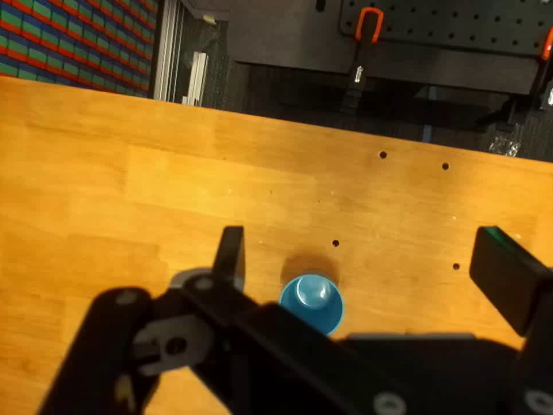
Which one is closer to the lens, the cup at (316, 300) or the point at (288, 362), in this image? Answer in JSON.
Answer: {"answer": "point at (288, 362)"}
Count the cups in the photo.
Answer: One cup
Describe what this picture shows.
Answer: A blue cup sits on a light wooden table with a few small dark holes, seen from above past a black gripper, with dark equipment and orange-handled clamps beyond the table's edge.
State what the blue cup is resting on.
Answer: The blue cup is on a wooden tabletop.
